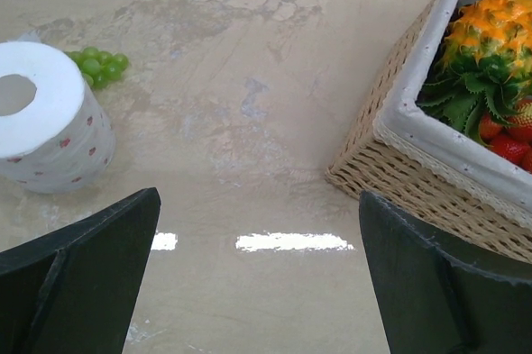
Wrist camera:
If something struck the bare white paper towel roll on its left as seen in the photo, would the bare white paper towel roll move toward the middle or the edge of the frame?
the middle
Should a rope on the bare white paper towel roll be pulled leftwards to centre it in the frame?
no
